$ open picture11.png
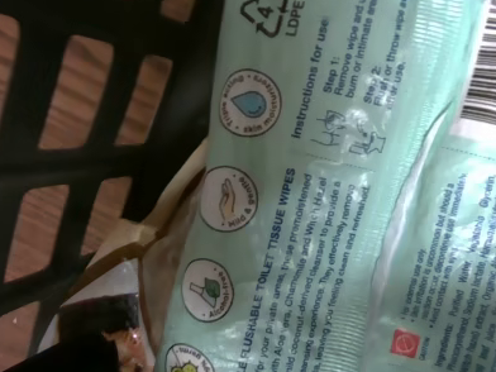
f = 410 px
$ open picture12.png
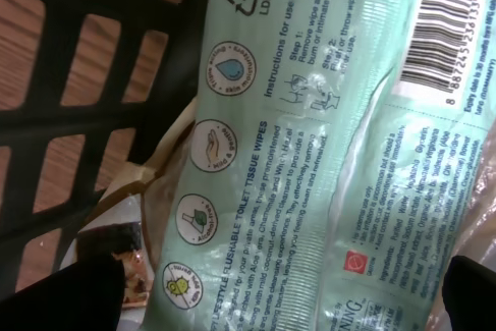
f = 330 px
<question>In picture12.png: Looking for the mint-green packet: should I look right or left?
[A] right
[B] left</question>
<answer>A</answer>
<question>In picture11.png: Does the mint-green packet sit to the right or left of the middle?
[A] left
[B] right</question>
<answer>B</answer>
